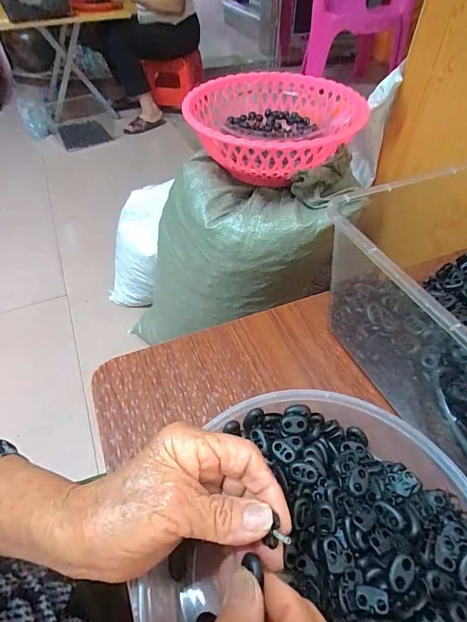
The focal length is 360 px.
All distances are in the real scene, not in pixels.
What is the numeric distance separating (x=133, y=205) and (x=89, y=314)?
419 millimetres

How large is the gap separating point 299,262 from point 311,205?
0.09m

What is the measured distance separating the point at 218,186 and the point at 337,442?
0.47m

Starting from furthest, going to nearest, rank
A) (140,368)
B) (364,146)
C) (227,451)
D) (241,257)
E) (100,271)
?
(100,271)
(364,146)
(241,257)
(140,368)
(227,451)

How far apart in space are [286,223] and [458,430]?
15.67 inches

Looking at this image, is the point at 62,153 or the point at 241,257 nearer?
the point at 241,257

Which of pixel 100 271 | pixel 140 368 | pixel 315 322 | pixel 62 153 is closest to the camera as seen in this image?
pixel 140 368

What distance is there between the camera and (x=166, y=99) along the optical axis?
2018 millimetres

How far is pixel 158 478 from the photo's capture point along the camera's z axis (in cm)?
19.2

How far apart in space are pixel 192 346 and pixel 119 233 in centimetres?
71.9

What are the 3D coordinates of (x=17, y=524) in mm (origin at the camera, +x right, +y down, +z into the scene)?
(-120, 119, 203)

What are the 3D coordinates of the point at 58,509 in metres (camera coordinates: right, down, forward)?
(-0.094, 0.106, 0.195)

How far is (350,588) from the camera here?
0.720 ft

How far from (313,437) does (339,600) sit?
0.10 meters

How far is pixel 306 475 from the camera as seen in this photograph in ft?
0.87

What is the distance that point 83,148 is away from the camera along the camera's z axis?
184.6 cm

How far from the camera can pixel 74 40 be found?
2.25 metres

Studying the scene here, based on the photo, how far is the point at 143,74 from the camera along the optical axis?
76.87 inches

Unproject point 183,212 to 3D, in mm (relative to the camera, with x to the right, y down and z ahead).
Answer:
(-85, -170, 628)

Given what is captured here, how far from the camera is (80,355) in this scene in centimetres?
120.5

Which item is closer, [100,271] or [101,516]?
[101,516]

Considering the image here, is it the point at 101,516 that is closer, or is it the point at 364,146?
the point at 101,516

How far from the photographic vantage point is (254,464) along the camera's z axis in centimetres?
20.9
